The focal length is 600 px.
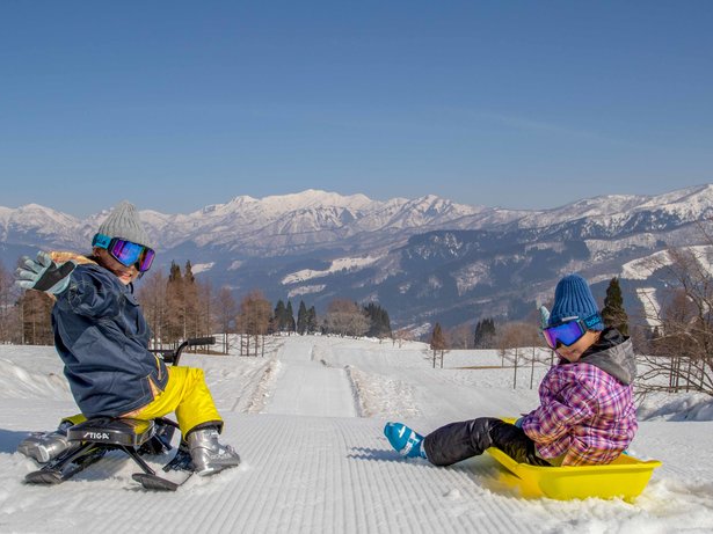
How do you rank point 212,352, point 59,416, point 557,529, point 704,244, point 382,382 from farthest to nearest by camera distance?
point 212,352, point 382,382, point 704,244, point 59,416, point 557,529

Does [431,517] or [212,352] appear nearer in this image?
[431,517]

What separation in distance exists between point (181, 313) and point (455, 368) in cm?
3071

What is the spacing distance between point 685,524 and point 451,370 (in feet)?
208

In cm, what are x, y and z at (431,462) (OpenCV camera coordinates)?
(63, 165, 510)

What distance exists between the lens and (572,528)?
11.2 ft

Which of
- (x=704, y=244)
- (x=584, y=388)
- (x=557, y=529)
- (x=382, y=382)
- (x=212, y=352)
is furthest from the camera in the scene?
(x=212, y=352)

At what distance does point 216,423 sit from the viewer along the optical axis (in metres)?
4.55

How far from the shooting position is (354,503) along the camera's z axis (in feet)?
13.2

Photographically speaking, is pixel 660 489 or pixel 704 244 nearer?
pixel 660 489

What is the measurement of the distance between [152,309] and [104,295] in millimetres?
58037

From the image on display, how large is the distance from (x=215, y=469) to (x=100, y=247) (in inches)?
71.5

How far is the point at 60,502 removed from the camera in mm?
3719

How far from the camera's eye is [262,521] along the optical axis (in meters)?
3.58

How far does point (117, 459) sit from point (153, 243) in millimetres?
1739

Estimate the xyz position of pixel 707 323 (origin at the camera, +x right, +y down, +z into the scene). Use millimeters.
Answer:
(11661, 1888, 20274)

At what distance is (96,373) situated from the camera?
4078 mm

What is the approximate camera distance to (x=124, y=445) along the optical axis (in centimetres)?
409

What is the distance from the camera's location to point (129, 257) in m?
4.29

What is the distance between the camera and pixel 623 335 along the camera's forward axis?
14.6ft

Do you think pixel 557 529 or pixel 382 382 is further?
pixel 382 382

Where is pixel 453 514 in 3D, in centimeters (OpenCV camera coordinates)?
(61, 156, 379)

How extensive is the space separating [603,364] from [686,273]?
18383 millimetres
